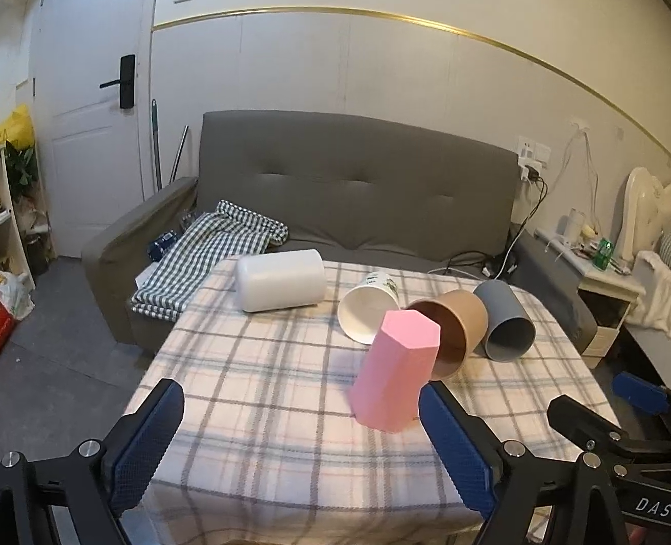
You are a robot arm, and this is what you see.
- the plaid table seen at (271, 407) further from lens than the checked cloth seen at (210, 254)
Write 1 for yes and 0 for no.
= 0
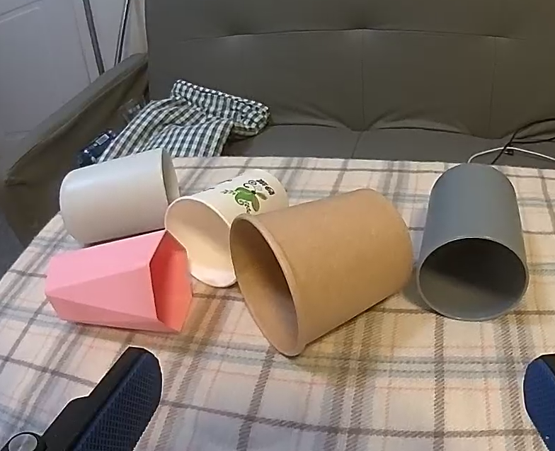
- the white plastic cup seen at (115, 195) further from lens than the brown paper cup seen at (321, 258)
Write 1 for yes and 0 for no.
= 1
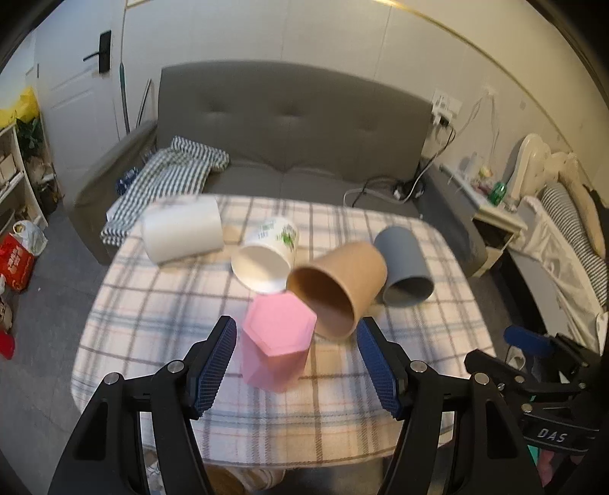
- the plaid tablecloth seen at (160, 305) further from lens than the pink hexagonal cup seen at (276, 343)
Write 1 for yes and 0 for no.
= 1
